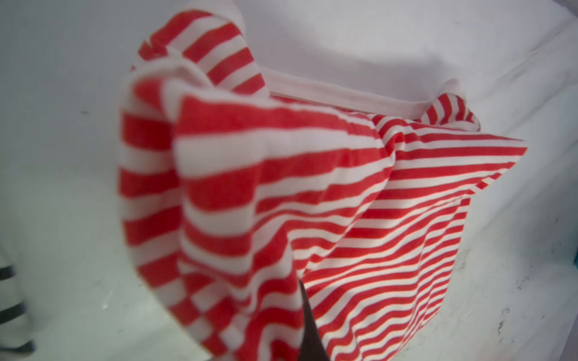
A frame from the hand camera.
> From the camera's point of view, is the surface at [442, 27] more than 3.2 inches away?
Yes
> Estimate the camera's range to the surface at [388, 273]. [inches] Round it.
6 inches
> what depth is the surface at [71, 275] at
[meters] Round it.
0.10 meters
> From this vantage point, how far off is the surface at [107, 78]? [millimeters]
92 millimeters
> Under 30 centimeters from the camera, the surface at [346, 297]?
Yes
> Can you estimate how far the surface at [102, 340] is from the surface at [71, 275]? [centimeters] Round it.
4 centimeters
